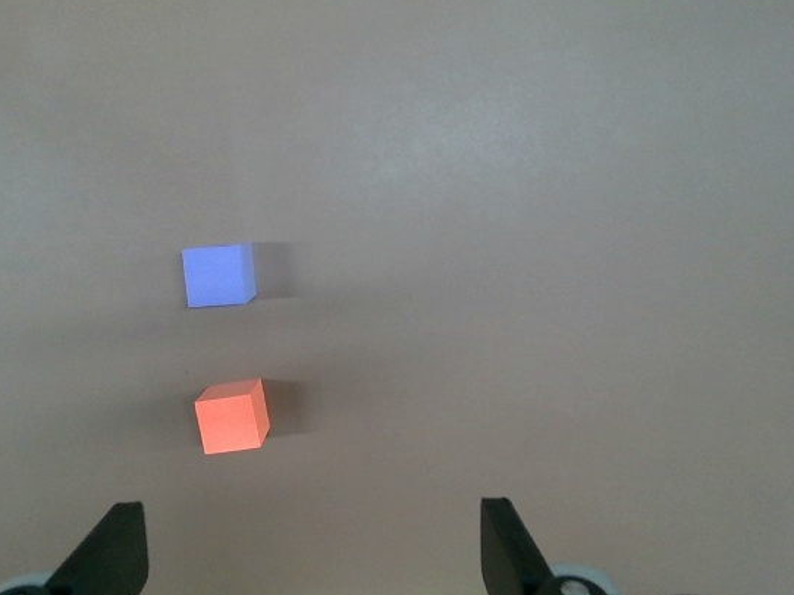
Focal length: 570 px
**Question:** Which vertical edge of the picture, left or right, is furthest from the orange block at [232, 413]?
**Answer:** Right.

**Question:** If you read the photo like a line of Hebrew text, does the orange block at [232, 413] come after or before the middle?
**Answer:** After.

